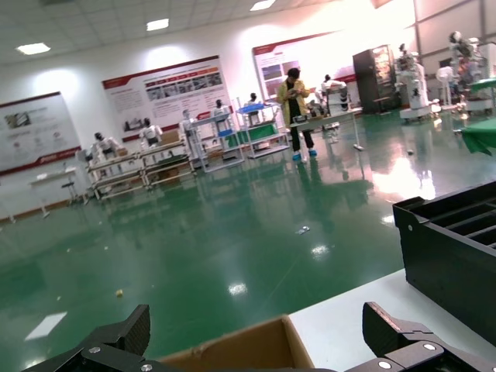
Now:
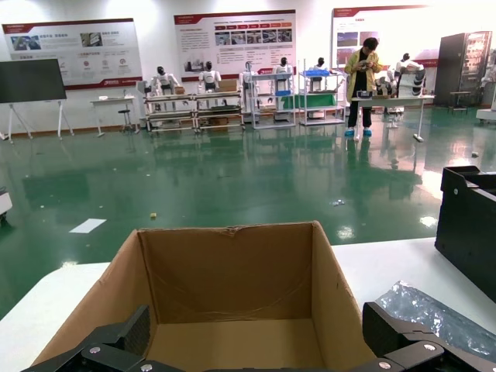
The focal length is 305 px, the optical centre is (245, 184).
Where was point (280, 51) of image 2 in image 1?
[214, 94]
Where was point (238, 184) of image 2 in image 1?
[202, 234]
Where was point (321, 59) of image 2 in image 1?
[253, 94]
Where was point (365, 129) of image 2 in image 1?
[309, 149]
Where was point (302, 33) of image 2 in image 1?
[230, 74]
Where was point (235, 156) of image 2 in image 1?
[193, 203]
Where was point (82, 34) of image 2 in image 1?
[7, 117]
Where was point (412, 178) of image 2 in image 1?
[364, 185]
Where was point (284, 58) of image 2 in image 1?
[218, 100]
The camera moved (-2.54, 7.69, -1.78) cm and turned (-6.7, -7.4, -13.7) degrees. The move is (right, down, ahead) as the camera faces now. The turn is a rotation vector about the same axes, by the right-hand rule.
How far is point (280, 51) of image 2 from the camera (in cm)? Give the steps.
In image 1: (214, 94)
Lens distortion: small
Without the rotation = (214, 94) rotated by (6.7, 7.4, 13.7) degrees = (280, 54)
Shift in y = 54 - 51 = 3 px, too small to triangulate
Depth ≈ 667.9 cm
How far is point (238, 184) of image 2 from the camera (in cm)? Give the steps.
In image 1: (202, 234)
Lens distortion: small
Without the rotation = (202, 234) rotated by (6.7, 7.4, 13.7) degrees = (235, 191)
Shift in y = 191 - 184 = 7 px, too small to triangulate
Depth ≈ 328.4 cm
